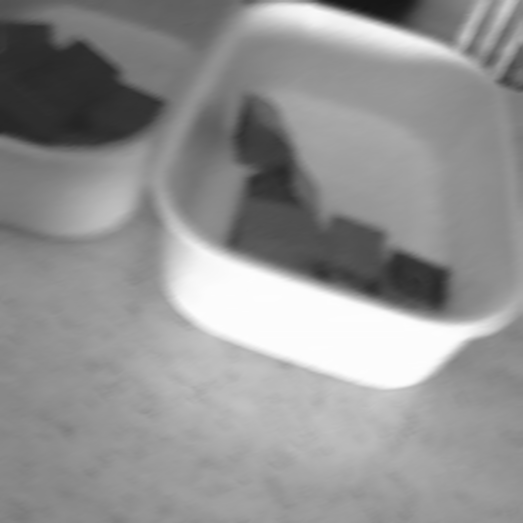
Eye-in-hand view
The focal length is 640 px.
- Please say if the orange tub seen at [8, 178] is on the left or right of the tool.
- Left
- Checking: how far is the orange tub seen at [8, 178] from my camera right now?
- 27.9 cm
